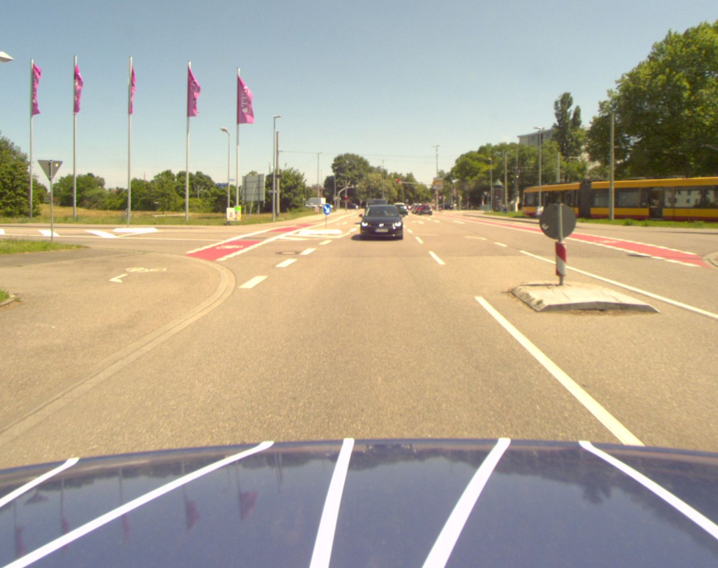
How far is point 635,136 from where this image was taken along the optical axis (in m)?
49.1

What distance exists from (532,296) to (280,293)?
4.54m

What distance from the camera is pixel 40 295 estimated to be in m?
8.09

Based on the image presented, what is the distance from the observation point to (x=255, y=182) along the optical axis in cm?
6990

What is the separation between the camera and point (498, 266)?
474 inches

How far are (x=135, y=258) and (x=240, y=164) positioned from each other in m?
22.8

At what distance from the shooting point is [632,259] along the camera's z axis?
45.3 ft

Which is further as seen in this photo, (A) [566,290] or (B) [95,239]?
(B) [95,239]

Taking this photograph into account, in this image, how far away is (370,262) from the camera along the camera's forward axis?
13.1 m

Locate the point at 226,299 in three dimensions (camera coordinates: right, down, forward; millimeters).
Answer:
(-2430, 240, 8388)

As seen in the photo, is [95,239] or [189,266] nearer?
[189,266]

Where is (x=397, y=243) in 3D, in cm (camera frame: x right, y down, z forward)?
(145, -164, 1815)

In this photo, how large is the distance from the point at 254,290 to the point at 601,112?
5363cm

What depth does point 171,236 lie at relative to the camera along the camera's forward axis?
2134cm

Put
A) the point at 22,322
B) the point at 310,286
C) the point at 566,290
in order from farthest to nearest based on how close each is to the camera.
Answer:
the point at 310,286, the point at 566,290, the point at 22,322

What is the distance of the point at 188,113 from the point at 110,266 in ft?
80.1

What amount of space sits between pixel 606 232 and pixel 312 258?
1891cm

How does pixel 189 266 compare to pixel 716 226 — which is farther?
pixel 716 226

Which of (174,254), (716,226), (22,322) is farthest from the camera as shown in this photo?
(716,226)

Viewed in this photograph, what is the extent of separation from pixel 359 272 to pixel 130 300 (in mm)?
5168

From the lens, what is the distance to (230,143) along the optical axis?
3125cm

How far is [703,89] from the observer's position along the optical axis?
128 ft

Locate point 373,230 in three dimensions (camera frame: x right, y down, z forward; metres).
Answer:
(0.54, -2.29, 19.12)
